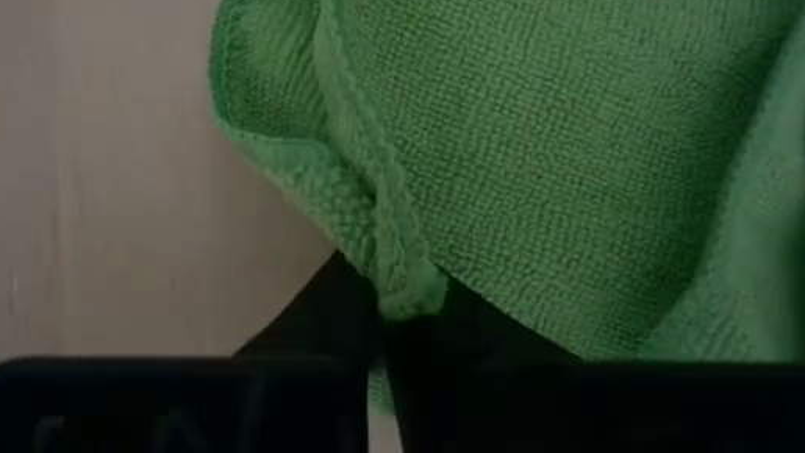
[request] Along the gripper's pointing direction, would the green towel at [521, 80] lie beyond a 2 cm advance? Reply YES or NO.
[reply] NO
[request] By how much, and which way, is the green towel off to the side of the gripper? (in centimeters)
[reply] Right: 2.9 cm
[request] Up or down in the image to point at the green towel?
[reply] Up
